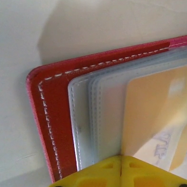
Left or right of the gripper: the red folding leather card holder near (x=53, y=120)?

For the red folding leather card holder near (x=53, y=120), it's left.

